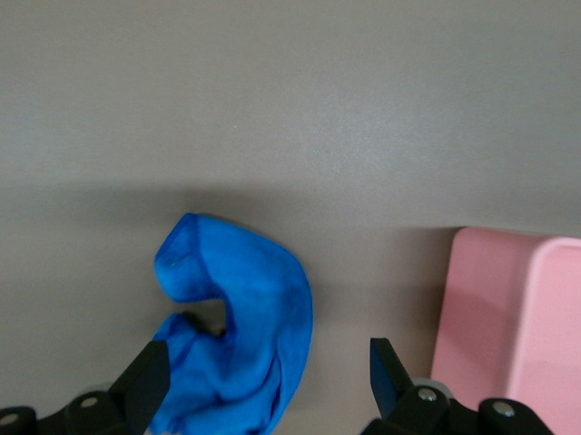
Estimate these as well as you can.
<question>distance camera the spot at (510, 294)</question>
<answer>About 187mm</answer>
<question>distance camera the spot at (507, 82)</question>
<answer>About 255mm</answer>
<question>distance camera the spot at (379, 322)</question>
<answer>About 279mm</answer>
